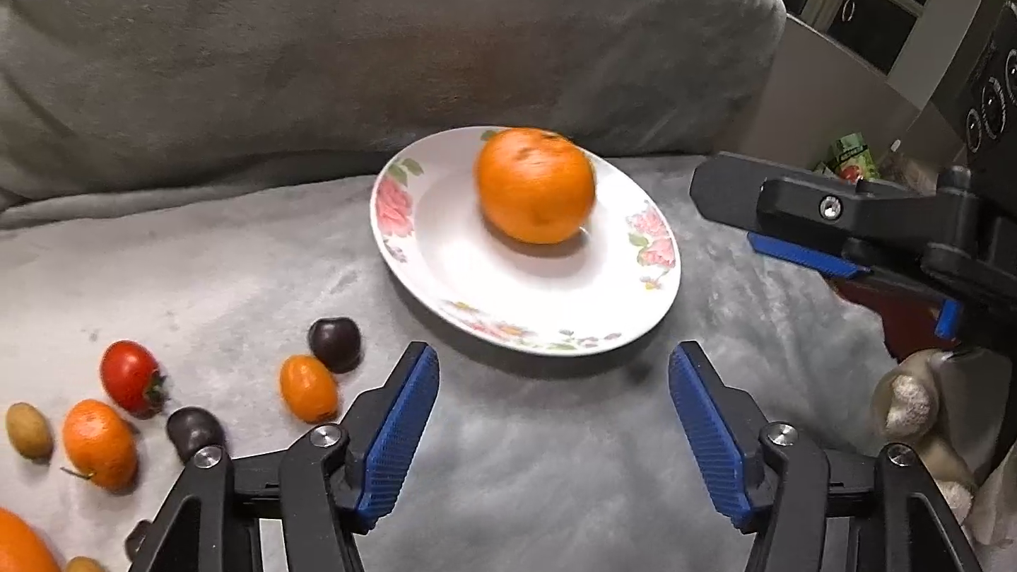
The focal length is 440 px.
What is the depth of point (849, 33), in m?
1.437
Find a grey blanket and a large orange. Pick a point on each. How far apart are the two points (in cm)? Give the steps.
Grey blanket: at (553, 543), depth: about 14.4 cm
Large orange: at (533, 176), depth: about 22.8 cm
Difference in the image plane: about 15.6 cm
Depth difference = 22.8 - 14.4 = 8.4 cm
Total distance = sqrt(difference in the image plane^2 + depth difference^2) = sqrt(15.6^2 + 8.4^2) = 17.7 cm
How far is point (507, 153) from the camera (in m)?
0.232
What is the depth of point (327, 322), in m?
0.170
